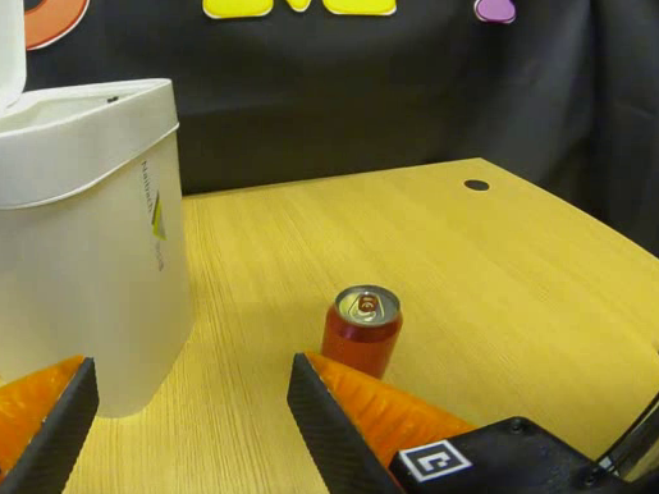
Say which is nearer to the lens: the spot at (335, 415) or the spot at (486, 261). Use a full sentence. Looking at the spot at (335, 415) and the spot at (486, 261), the camera sits closer to the spot at (335, 415).
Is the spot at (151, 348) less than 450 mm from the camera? Yes.
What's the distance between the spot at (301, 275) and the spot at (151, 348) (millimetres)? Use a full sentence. Between the spot at (301, 275) and the spot at (151, 348), the distance is 239 mm.
